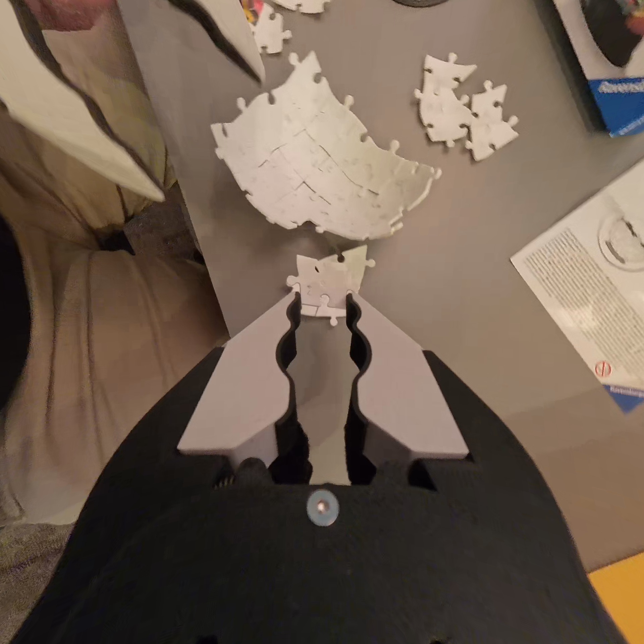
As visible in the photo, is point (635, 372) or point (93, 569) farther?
point (635, 372)

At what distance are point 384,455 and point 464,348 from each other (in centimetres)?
16.9

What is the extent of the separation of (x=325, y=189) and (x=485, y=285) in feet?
0.477

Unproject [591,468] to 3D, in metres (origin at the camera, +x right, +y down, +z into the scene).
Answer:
(0.207, 0.112, 0.208)

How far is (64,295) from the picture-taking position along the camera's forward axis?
0.236 meters

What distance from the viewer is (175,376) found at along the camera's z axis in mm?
252

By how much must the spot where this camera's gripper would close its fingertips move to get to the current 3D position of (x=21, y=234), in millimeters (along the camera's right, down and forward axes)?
(-250, -57, 72)

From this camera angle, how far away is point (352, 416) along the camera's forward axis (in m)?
0.076

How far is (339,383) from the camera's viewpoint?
7.95 inches

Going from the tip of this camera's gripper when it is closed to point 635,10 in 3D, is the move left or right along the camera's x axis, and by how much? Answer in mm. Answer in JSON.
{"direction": "right", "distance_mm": 213}

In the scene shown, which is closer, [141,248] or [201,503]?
[201,503]

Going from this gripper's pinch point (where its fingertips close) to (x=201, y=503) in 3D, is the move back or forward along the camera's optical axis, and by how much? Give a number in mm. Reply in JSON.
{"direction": "back", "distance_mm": 103}

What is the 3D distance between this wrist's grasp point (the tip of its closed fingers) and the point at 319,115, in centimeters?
14.2

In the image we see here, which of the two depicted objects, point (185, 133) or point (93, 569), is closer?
point (93, 569)

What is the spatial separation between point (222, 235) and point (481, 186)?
0.685 ft

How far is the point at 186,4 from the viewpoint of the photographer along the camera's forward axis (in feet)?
0.374

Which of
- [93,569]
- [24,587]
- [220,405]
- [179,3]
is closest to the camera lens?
[93,569]

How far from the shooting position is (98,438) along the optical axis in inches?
8.93

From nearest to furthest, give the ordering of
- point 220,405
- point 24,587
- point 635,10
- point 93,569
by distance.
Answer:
point 93,569, point 220,405, point 635,10, point 24,587

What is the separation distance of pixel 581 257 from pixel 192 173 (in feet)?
1.026

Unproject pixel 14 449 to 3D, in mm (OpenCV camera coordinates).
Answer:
(-231, 96, 203)

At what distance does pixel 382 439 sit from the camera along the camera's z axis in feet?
0.220

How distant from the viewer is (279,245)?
0.676ft

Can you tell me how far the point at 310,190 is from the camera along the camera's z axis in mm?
198

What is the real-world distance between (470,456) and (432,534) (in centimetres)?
2.3

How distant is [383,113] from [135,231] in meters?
0.966

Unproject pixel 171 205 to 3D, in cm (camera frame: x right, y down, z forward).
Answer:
(-50.7, -39.2, 91.1)
